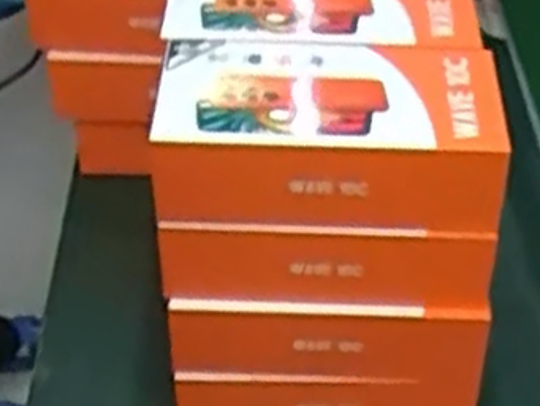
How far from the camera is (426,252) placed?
0.617m

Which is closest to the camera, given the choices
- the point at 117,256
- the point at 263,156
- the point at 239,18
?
the point at 263,156

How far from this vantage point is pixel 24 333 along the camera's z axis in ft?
5.552

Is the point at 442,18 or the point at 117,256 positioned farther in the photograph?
the point at 117,256

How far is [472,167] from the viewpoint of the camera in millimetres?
586

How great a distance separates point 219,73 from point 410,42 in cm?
11.3

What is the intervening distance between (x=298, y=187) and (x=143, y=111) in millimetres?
264

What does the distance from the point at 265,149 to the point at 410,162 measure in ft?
0.247

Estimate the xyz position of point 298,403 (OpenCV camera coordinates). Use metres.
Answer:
(0.018, 0.124, 0.695)

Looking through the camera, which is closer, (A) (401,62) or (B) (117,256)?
(A) (401,62)

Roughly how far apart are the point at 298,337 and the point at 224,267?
65mm

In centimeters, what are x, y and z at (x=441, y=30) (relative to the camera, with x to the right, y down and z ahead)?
(10.0, -10.0, 66.1)

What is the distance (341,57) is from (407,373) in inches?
7.60

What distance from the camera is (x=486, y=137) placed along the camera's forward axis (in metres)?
0.588

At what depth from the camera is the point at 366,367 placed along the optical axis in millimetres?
674

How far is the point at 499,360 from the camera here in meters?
0.819

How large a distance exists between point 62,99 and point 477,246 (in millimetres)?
386

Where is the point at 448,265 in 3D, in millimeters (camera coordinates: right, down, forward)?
(100, 35, 623)

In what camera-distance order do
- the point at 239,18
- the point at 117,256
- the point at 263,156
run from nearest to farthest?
the point at 263,156 → the point at 239,18 → the point at 117,256

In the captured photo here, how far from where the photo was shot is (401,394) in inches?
27.04

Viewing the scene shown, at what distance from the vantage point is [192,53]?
63.5 cm

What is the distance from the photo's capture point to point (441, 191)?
23.38 inches

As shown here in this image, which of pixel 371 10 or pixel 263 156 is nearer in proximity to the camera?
pixel 263 156
